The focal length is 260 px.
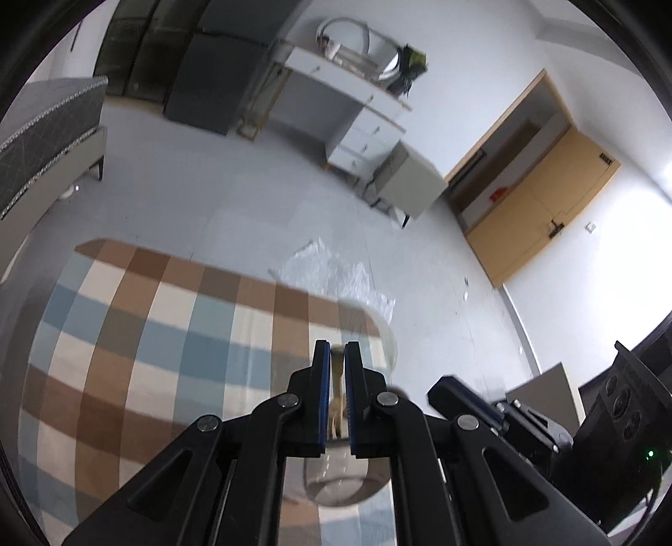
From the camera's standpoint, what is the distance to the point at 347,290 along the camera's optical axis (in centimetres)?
102.6

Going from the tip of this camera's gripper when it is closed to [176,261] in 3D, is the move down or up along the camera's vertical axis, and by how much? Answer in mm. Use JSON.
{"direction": "up", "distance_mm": 74}

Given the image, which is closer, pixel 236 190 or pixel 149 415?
pixel 149 415

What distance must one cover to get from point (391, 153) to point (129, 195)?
1.64 meters

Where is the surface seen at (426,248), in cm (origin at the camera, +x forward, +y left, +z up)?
(185.9, -68.4, 28.9)

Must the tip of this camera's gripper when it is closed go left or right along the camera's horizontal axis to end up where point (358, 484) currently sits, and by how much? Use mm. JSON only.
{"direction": "right", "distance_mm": 24}

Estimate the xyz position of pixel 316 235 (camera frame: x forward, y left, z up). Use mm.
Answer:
(1210, 88, 241)

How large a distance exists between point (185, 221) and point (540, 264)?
2.94m

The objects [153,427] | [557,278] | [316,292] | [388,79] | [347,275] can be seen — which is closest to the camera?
[153,427]

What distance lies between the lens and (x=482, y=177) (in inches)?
128.95

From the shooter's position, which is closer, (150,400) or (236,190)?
(150,400)

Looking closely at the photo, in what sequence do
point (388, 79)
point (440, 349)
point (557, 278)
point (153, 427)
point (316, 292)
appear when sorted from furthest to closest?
point (557, 278), point (388, 79), point (440, 349), point (316, 292), point (153, 427)

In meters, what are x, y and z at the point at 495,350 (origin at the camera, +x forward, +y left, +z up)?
(1.580, -1.163, -0.464)

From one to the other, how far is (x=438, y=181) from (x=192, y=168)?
58.05 inches

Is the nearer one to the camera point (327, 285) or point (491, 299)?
point (327, 285)

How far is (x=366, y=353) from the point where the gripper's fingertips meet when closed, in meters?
0.34

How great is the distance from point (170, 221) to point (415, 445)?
1014mm

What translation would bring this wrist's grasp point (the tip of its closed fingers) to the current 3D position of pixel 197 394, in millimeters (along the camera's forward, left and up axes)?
(139, 171, -98)

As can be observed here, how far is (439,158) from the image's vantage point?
2018 mm

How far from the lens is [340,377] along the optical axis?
0.386 feet

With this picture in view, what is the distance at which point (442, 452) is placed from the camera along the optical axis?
0.06 m

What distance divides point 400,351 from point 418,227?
52.55 inches

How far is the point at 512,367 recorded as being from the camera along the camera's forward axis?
1.62 metres

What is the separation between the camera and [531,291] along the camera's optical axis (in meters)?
2.10

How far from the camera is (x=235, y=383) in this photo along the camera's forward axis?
0.31 meters

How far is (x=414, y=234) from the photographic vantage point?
6.220 ft

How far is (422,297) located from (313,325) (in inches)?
42.97
